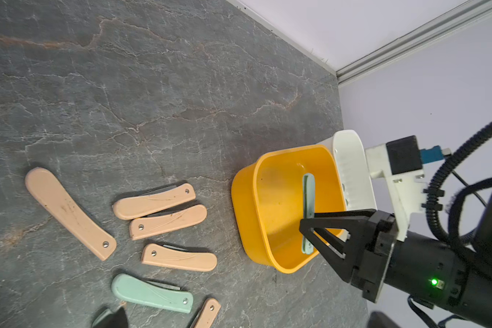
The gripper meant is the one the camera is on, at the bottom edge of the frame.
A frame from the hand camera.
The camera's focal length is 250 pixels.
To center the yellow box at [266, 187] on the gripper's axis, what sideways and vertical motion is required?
right 1.9 in; down 4.2 in
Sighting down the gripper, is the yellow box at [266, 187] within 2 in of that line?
nope
